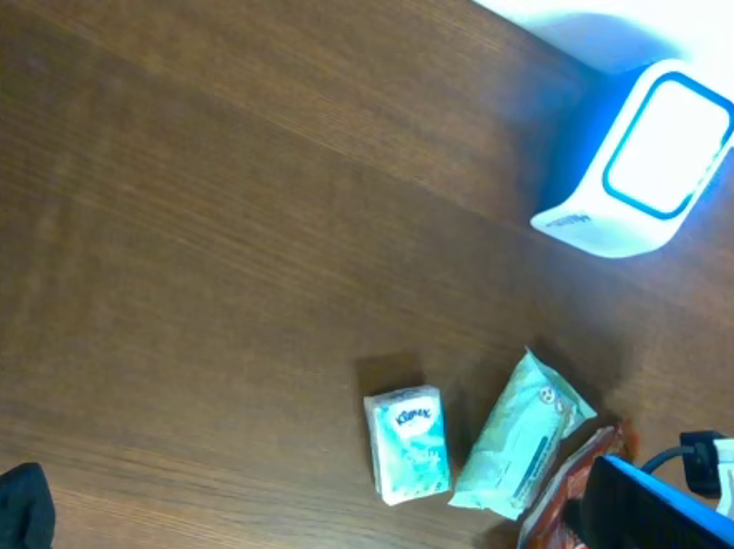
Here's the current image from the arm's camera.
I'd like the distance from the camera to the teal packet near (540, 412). 401mm
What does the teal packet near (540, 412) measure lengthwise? 119mm
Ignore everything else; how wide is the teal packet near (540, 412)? 54mm
